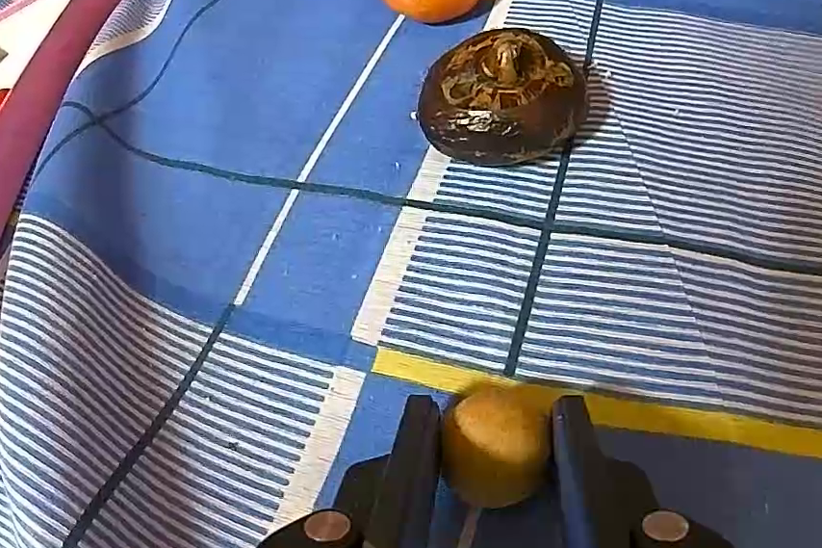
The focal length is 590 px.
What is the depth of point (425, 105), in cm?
16.4
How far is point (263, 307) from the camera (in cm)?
14.9
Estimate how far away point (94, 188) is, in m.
0.16
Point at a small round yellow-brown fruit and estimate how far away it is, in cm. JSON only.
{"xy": [493, 432], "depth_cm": 10.9}
